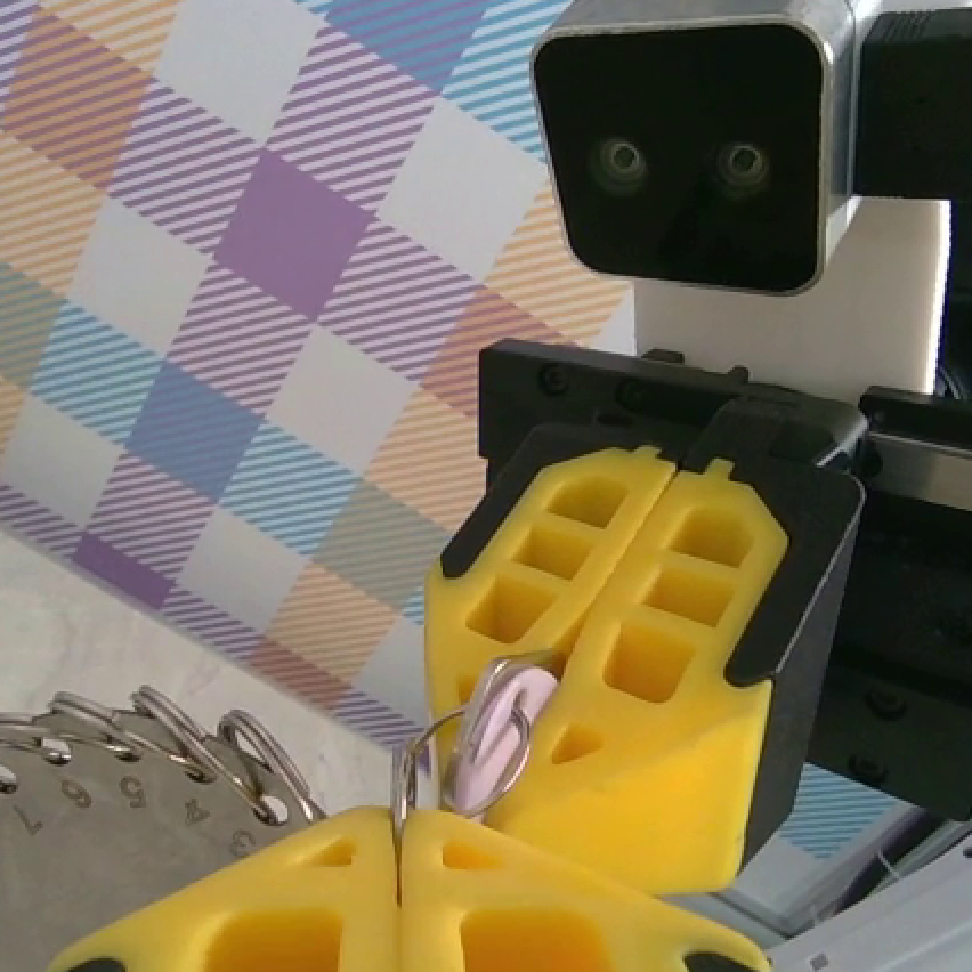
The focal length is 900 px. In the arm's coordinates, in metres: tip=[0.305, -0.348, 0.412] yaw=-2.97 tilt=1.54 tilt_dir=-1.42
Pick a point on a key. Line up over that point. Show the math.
Key: at (496, 735)
Where the gripper would land: below the picture
Gap right in the picture ≈ 0.009 m
Gap up in the picture ≈ 0.016 m
Picture right, in the arm's axes = (cos(yaw), sin(yaw)) = (cos(-2.97), sin(-2.97)) = (-0.985, -0.171)
Picture up, in the arm's axes = (-sin(yaw), cos(yaw)) = (0.171, -0.985)
Move = gap right * picture right + gap up * picture up = 0.009 * (-0.985, -0.171) + 0.016 * (0.171, -0.985) = (-0.006, -0.017) m
Target = tip + move = (0.305, -0.348) + (-0.006, -0.017) = (0.299, -0.365) m
Length of the move = sqrt((-0.006)^2 + (-0.017)^2) = 0.018 m
Lined up before the move (within 0.02 m)? 0.018 < 0.02, so yes
